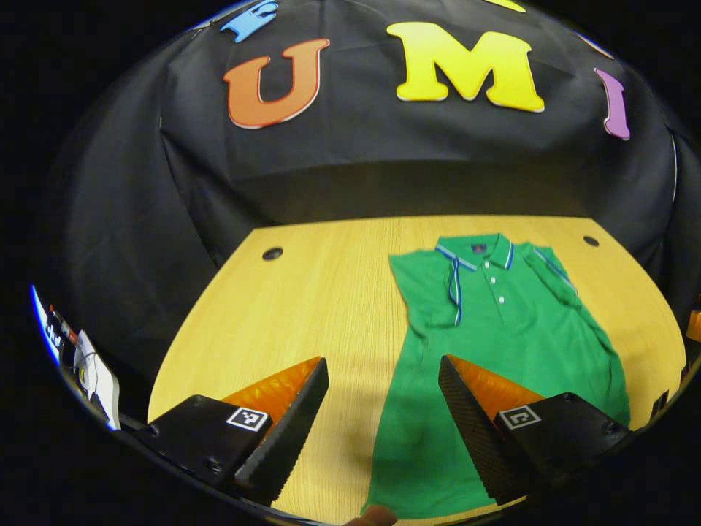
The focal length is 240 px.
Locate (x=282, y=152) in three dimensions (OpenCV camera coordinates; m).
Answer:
(-0.175, -0.301, 0.493)

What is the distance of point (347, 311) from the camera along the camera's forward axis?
0.359 metres

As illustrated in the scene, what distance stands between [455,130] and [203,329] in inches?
26.74

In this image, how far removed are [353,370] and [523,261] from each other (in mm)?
378

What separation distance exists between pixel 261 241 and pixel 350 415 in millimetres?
540

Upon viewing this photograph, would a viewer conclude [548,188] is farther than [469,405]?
Yes

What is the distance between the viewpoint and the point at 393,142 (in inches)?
17.24

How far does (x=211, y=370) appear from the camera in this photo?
28.4cm

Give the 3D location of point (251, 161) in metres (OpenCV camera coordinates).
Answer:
(-0.264, -0.293, 0.511)

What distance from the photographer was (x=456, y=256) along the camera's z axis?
40.9 cm

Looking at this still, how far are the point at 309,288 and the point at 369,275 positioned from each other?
0.375 ft

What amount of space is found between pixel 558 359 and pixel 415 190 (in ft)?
1.566

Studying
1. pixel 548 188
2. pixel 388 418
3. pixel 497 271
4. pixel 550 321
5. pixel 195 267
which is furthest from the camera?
pixel 195 267

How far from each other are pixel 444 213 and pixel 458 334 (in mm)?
374

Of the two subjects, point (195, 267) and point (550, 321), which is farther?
point (195, 267)

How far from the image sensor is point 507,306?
286 millimetres

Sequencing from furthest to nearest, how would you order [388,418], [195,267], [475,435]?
[195,267] > [388,418] > [475,435]

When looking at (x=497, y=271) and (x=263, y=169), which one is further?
(x=263, y=169)

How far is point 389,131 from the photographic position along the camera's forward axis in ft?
1.399

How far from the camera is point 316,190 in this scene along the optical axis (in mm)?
546

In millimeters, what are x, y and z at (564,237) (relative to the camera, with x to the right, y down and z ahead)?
(522, -81, 395)

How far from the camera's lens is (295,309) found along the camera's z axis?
0.385m

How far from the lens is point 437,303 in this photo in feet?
1.083
